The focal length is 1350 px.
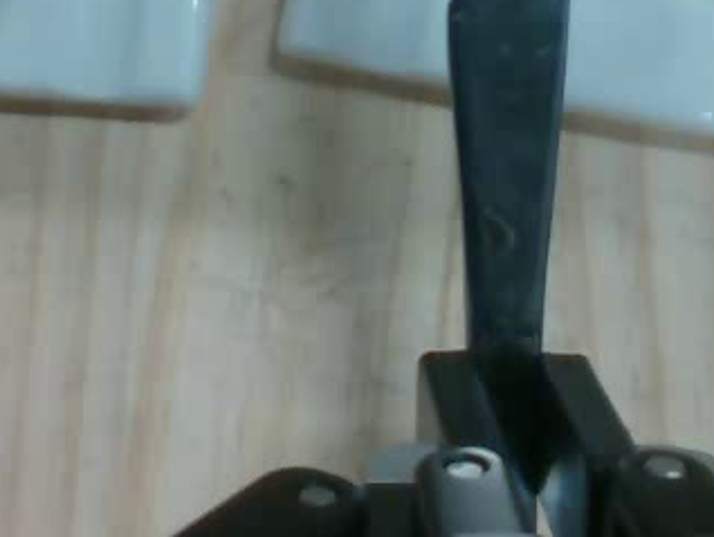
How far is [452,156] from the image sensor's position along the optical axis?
0.276 m

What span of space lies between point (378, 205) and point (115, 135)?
0.056m

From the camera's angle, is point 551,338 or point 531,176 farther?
point 551,338

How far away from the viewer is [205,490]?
0.275 meters

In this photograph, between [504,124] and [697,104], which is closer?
[504,124]

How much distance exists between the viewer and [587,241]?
0.276 meters

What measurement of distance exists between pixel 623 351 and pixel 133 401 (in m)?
0.099

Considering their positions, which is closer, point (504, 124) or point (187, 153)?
point (504, 124)

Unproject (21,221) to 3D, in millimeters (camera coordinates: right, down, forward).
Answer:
(-69, -10, 275)

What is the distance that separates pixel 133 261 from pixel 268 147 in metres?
0.036

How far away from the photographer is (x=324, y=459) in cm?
27.6

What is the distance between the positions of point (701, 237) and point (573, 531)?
135 mm

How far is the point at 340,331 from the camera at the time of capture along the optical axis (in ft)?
0.904

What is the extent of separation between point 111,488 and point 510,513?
16.0 centimetres

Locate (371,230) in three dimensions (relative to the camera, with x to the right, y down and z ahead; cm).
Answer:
(0.3, -0.8, 27.6)

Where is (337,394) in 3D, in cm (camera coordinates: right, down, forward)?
(-0.4, 2.5, 27.5)

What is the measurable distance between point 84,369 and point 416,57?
9.2cm

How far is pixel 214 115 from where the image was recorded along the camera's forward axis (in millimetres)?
276

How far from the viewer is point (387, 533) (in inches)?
5.39

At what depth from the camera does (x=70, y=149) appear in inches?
10.85

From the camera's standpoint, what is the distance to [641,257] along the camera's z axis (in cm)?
27.6
